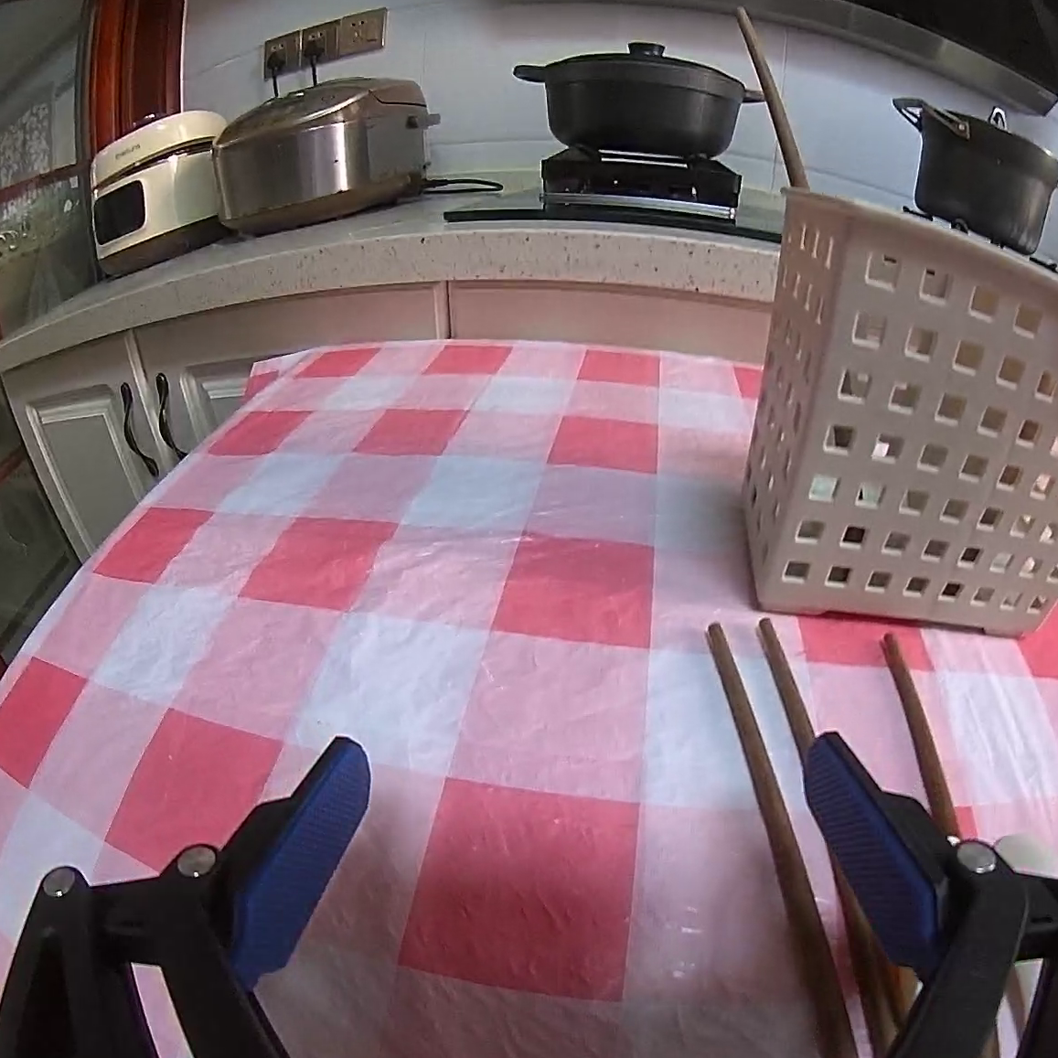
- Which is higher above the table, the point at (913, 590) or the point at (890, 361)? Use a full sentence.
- The one that's higher is the point at (890, 361).
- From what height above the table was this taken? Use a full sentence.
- The lens's height over the table is 14.7 cm.
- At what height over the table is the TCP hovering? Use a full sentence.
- To bring its tips level with the table, the hand must descend 3.3 cm.
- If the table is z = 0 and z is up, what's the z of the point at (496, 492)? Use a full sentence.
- Relative to the table, the height of the point at (496, 492) is 0.0 cm.
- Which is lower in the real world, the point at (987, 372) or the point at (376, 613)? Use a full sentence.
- The one that's lower is the point at (376, 613).
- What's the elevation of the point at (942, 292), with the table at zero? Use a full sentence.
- Relative to the table, the height of the point at (942, 292) is 13.0 cm.
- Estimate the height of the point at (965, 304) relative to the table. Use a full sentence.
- The point at (965, 304) is 12.9 cm above the table.
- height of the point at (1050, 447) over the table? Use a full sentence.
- The point at (1050, 447) is 9.3 cm above the table.
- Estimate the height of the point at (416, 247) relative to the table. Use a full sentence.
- The point at (416, 247) is 8.6 cm above the table.
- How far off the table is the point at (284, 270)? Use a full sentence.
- The point at (284, 270) is 8.0 cm above the table.
